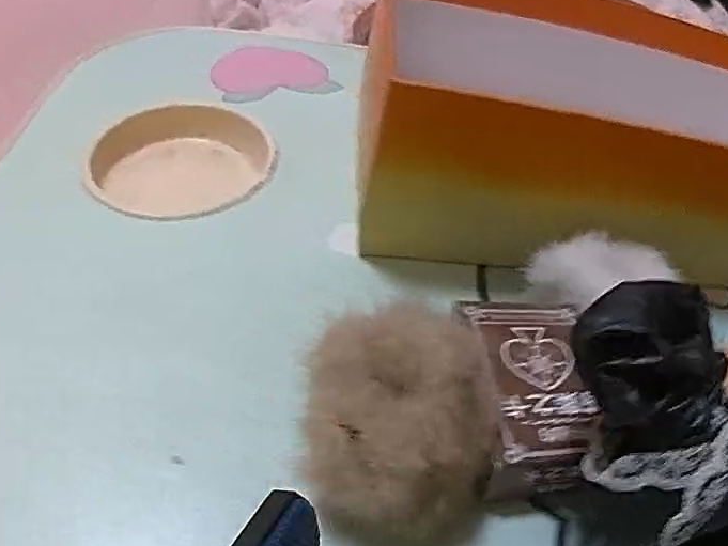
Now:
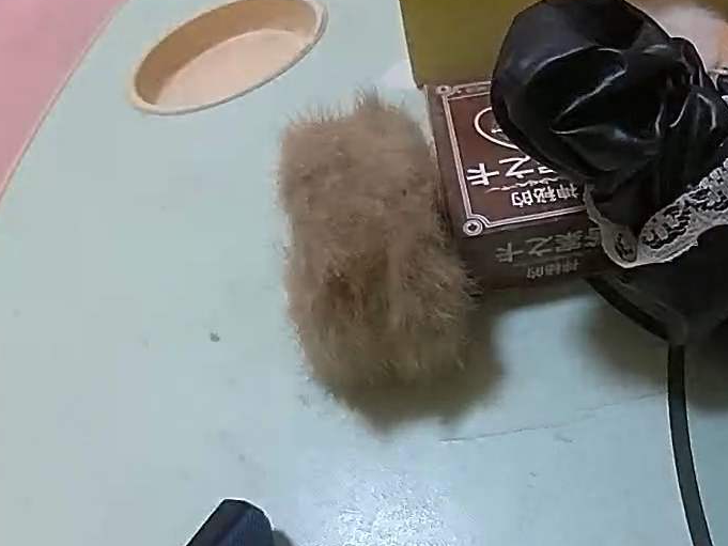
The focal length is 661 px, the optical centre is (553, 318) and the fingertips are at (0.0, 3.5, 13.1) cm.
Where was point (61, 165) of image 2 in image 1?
[11, 227]
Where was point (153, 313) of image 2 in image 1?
[112, 421]
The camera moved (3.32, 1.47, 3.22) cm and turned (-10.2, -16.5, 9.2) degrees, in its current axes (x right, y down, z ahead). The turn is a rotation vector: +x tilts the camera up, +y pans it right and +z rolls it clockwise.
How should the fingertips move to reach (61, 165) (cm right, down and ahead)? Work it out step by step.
Same point in image 1: (11, 227)
Lens distortion: large, but it has little effect on this depth
With the camera's turn undone = (11, 227) rotated by (10.2, 16.5, -9.2) degrees = (250, 192)
Disparity in x = 250 − 61 = 189 px
Pixels from centre = 250 − 553 = -303 px
Depth = (focal length × move right − pixels from centre × move ahead) ÷ disparity = (661 × 3.32 − (-303) × 3.22) ÷ 189 = (2194.52 − (-975.66)) ÷ 189 = 3170.18 ÷ 189 = 16.8 cm
Right of the camera ≈ -16.2 cm
Down from the camera ≈ -5.0 cm
From the fingertips = (right, down, depth) − fingertips = (-16.2, -5.0, 16.8) − (0.0, 3.5, 13.1) = (-16.2, -8.5, 3.7) cm
Between the fingers? no
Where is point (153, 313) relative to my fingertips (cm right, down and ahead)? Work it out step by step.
Same point in image 1: (112, 421)
Lens distortion: large, but it has little effect on this depth
With the camera's turn undone = (112, 421) rotated by (10.2, 16.5, -9.2) degrees = (362, 342)
Disparity in x = 362 − 153 = 209 px
Pixels from centre = 362 − 553 = -191 px
Depth = (focal length × move right − pixels from centre × move ahead) ÷ disparity = (661 × 3.32 − (-191) × 3.22) ÷ 209 = (2194.52 − (-615.02)) ÷ 209 = 2809.54 ÷ 209 = 13.4 cm
Right of the camera ≈ -9.4 cm
Down from the camera ≈ -0.1 cm
From the fingertips = (right, down, depth) − fingertips = (-9.4, -0.1, 13.4) − (0.0, 3.5, 13.1) = (-9.4, -3.6, 0.3) cm
Between the fingers? no
